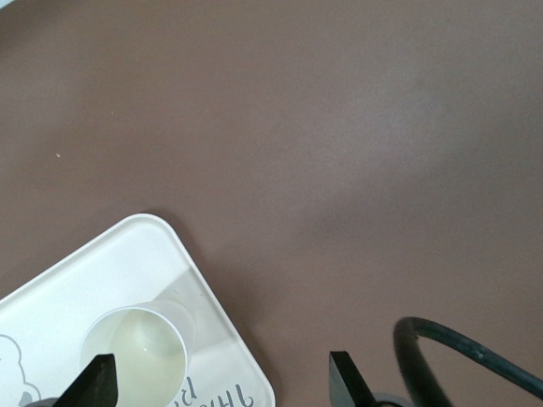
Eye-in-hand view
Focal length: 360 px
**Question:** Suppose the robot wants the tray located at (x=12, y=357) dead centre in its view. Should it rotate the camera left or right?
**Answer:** left

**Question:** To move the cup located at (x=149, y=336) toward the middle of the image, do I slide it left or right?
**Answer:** right

